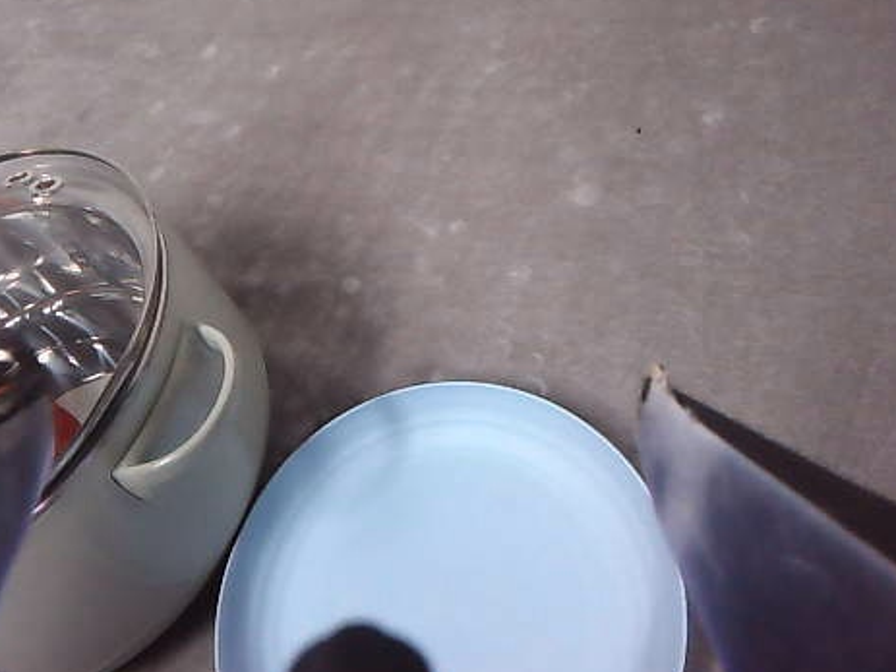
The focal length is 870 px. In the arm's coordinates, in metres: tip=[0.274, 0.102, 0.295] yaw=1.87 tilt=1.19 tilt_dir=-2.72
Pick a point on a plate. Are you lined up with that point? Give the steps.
Plate: at (457, 547)
Spot straight below the gripper: below the image
Error right in the image: about -0.025 m
Error up in the image: about 0.108 m
Image right, in the arm's axes = (cos(yaw), sin(yaw)) = (cos(1.87), sin(1.87)) = (-0.295, 0.956)
Image up, in the arm's axes = (-sin(yaw), cos(yaw)) = (-0.956, -0.295)
Move = error right * image right + error up * image up = -0.025 * (-0.295, 0.956) + 0.108 * (-0.956, -0.295) = (-0.096, -0.056) m
Target = tip + move = (0.274, 0.102) + (-0.096, -0.056) = (0.178, 0.046) m
Distance to move = sqrt((-0.096)^2 + (-0.056)^2) = 0.111 m
Lined up (within 0.02 m)? 0.111 >= 0.02, so no
